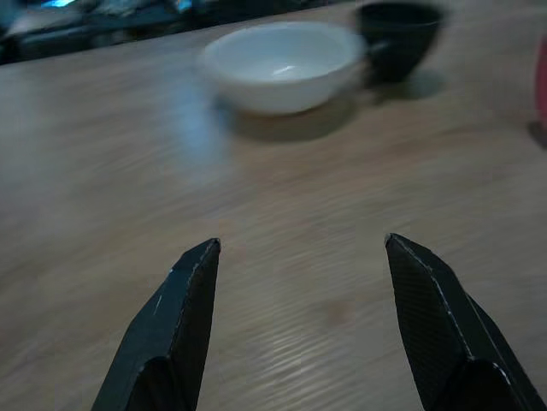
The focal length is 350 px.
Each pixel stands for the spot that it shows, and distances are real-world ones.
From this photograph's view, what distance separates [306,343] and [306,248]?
6.4 cm

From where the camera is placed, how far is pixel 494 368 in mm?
63

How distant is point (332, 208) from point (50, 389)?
0.655 feet

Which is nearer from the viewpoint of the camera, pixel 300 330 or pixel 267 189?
pixel 300 330

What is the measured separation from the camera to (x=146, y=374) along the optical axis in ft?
0.210

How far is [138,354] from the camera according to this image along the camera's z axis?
0.065 meters

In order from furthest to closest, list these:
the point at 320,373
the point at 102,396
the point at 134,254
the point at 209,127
the point at 209,127
the point at 134,254
the point at 320,373
the point at 102,396

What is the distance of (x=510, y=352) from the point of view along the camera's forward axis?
6.6 cm

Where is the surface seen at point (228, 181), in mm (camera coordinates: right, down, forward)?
(-41, -20, 284)

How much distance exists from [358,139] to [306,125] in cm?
5.3

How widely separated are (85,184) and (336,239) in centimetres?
21.2

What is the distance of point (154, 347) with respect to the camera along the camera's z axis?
0.213 feet

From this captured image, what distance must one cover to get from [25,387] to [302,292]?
155 mm

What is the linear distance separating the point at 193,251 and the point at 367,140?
251 millimetres

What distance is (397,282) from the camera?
0.327 ft

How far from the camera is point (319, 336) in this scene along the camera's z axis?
192 mm

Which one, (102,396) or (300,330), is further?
(300,330)

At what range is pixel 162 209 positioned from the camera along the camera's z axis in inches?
10.45

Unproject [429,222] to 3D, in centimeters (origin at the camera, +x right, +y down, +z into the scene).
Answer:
(10.5, 1.1, 24.5)

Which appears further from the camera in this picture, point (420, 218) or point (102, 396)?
point (420, 218)

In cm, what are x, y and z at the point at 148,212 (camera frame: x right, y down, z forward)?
(-9.9, 0.5, 26.4)

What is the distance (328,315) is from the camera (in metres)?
0.201

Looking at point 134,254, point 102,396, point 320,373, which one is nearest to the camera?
point 102,396
